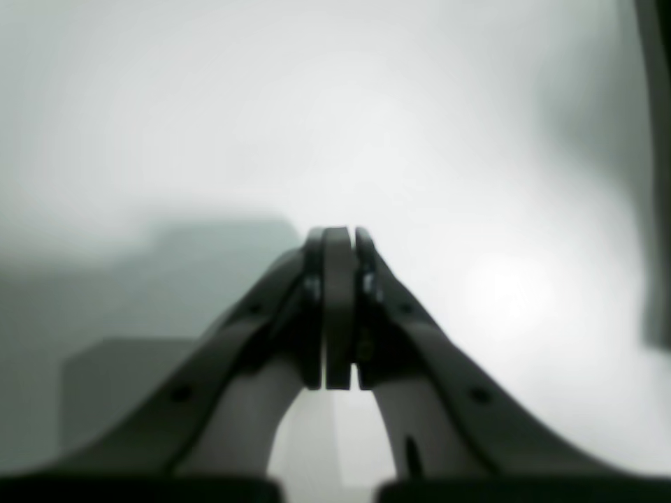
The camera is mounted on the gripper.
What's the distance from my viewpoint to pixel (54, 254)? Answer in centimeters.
Somewhere near 12.5 cm.
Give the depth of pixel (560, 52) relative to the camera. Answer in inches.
Looks like 5.5 in.
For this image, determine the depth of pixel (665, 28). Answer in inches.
Roughly 5.6 in.
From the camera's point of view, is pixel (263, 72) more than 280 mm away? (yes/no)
no
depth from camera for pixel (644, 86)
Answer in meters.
Its depth is about 0.143 m.
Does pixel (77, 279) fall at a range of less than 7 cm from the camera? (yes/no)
no
